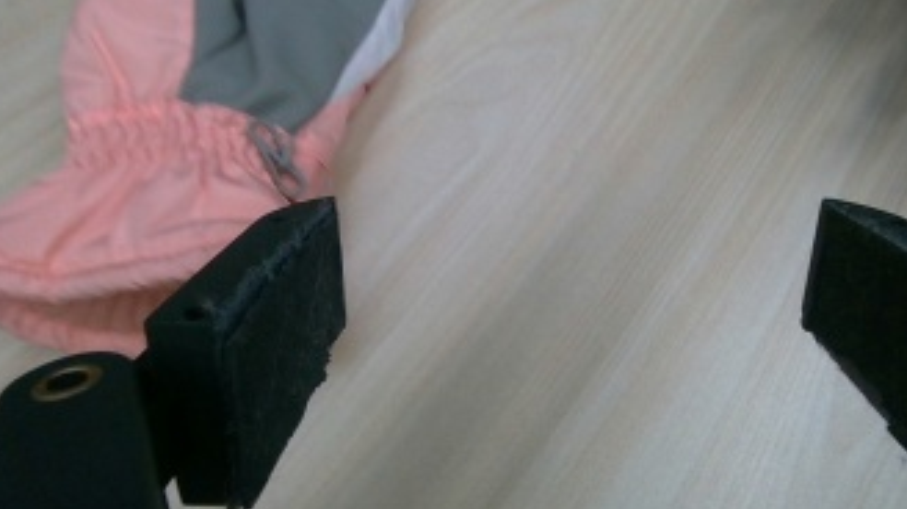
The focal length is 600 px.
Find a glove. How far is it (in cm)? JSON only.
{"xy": [236, 34], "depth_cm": 20.1}
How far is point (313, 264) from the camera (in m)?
0.086
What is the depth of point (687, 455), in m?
0.188
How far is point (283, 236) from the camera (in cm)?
8.2
